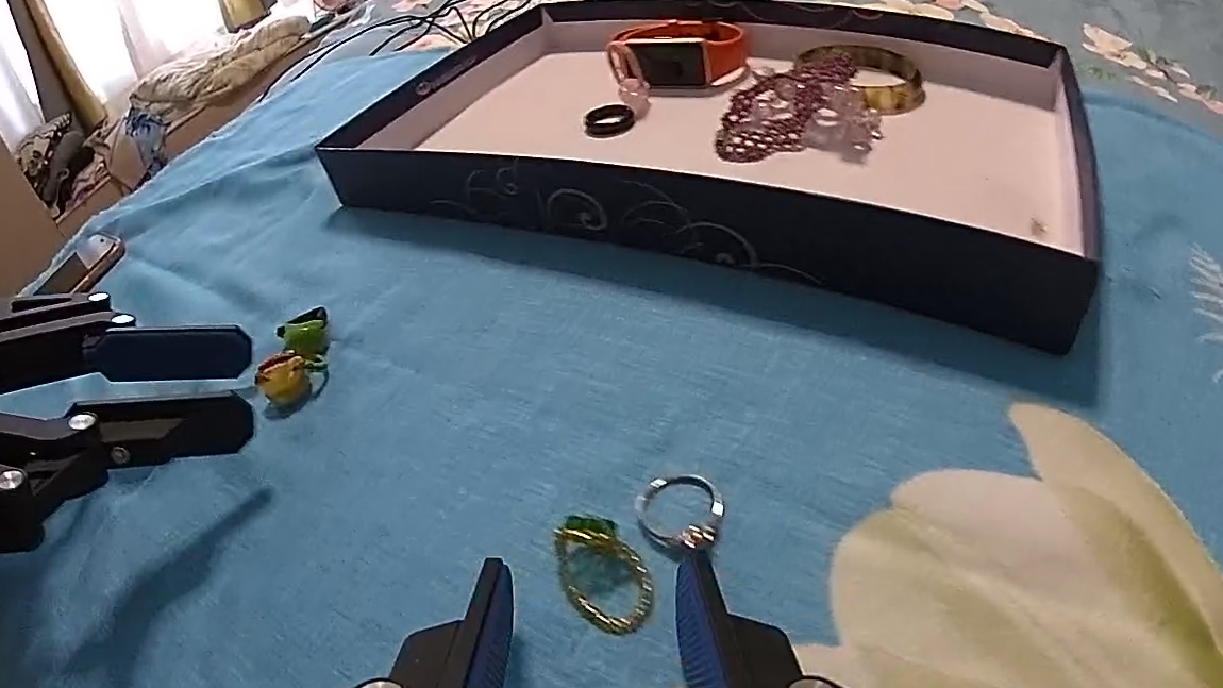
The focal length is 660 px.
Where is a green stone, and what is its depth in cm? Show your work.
Position in the image: (604, 580)
Opposite edges: (568, 599), (634, 549)
Size in pixels = √((634 − 568)² + (599 − 549)²) = 83 px
Physical size ≈ 1.8 cm
Depth = focal length × physical size ÷ size in pixels = 660 × 1.8 ÷ 83 = 14.3 cm
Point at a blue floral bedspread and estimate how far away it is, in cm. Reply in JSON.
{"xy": [958, 424], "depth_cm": 13.8}
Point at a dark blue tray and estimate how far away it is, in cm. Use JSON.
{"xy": [693, 222], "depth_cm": 18.4}
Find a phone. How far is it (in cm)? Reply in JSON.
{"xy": [91, 259], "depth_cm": 33.0}
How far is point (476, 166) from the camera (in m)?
0.21
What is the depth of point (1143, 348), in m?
0.14
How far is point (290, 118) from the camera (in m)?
0.41
